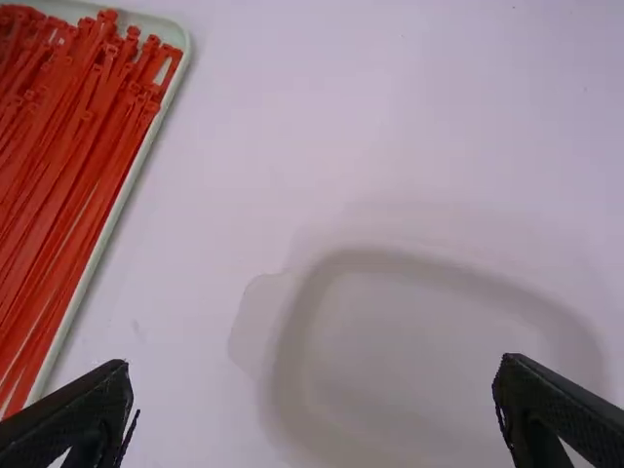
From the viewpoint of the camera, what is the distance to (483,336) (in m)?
0.251

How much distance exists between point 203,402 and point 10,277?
17.7 cm

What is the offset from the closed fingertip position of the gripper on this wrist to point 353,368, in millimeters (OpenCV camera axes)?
(26, 51, 159)

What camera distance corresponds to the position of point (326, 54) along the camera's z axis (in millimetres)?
319

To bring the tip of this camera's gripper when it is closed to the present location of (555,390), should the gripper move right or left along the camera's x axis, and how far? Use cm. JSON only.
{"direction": "right", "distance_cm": 4.6}

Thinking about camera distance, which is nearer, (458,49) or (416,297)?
(416,297)

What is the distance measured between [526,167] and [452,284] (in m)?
0.105

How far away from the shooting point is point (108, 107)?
31.1 centimetres

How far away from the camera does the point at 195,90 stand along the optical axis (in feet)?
1.052

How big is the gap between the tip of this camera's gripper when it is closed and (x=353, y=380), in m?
0.169

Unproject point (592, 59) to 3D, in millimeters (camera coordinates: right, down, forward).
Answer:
(218, -140, 296)

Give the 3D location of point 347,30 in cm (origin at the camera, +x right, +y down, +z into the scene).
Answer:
(2.9, -17.7, 32.3)

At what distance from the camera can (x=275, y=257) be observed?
0.913 ft

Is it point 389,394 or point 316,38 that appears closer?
point 389,394

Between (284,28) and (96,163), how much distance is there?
0.194m

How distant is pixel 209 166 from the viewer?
302mm

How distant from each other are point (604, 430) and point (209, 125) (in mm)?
308

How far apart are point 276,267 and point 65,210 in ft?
0.569

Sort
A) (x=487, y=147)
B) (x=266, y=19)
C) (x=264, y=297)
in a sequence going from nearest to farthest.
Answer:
1. (x=264, y=297)
2. (x=487, y=147)
3. (x=266, y=19)

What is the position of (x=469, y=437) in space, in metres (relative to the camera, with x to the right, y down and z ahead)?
(0.098, 0.124, 0.237)

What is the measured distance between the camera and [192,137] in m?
0.309

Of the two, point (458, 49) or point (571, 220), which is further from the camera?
point (458, 49)

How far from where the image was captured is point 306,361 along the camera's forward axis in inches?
10.09

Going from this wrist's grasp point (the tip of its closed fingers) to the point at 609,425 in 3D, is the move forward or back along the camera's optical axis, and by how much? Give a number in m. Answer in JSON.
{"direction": "back", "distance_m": 0.034}

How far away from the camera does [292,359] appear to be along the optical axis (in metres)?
0.252

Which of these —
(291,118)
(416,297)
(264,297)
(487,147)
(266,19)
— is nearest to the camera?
(264,297)

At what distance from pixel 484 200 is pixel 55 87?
36.2 centimetres
